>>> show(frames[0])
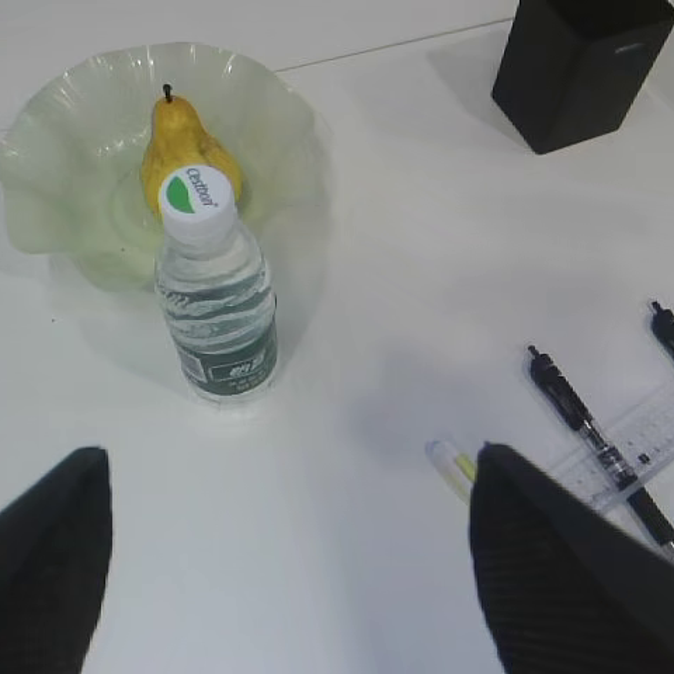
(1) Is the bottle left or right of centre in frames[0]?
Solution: left
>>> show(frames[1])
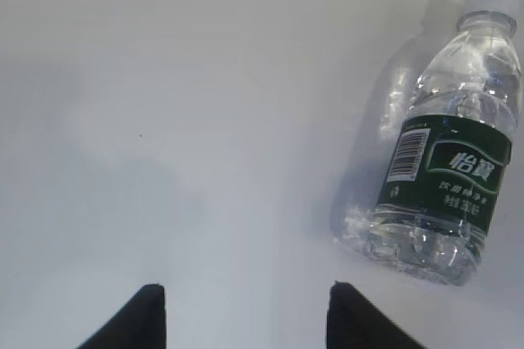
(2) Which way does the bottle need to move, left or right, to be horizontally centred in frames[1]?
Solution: left
